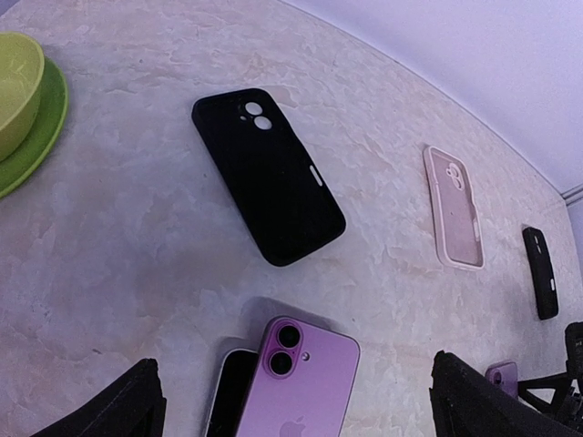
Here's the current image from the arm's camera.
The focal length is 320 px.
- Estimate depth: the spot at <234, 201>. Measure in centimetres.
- 23.6 cm.
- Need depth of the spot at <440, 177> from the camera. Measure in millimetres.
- 357 mm.
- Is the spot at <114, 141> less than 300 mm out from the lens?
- Yep.
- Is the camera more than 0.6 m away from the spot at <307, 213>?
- Nope.
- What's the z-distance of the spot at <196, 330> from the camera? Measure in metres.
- 0.190 m.
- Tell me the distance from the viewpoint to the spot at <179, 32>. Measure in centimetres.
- 27.9 cm.
